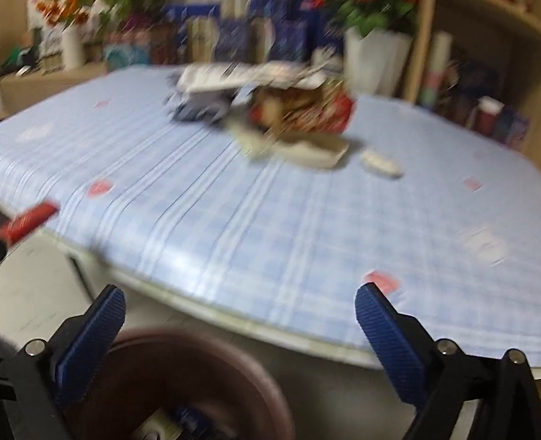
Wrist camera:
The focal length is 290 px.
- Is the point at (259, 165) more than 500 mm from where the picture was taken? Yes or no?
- no
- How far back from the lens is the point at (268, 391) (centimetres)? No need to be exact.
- The camera is 27 cm from the point at (268, 391).
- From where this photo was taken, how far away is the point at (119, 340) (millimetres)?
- Depth: 280 mm.
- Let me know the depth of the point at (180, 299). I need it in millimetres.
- Its depth is about 193 mm.
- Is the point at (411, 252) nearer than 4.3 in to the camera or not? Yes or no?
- no
